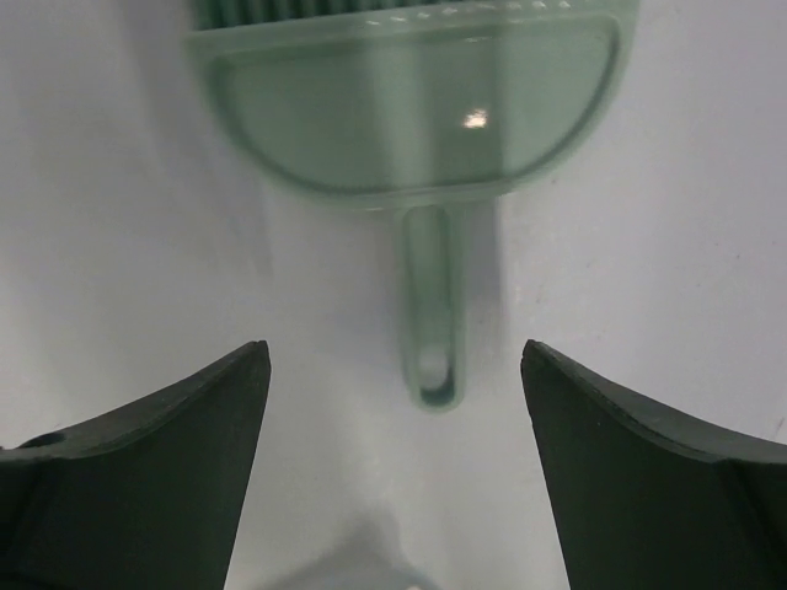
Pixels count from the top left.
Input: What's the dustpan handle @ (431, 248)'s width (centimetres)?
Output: 1.9 centimetres
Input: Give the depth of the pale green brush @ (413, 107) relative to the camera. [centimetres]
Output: 14.1 centimetres
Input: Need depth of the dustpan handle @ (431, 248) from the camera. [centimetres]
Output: 15.9 centimetres
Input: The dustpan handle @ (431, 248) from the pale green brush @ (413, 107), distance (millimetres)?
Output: 44 millimetres
